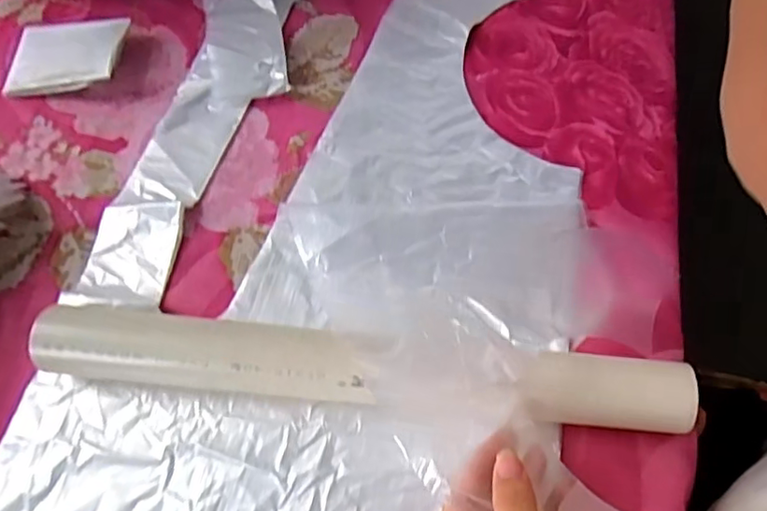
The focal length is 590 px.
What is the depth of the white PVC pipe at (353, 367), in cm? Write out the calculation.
Endpoints: (28, 334), (699, 404)
True size ≈ 37.8 cm
Apparent size = √((699 - 28)² + (404 - 334)²) = 675 px
Depth = focal length × true size / apparent size = 590 × 37.8 / 675 = 33.0 cm
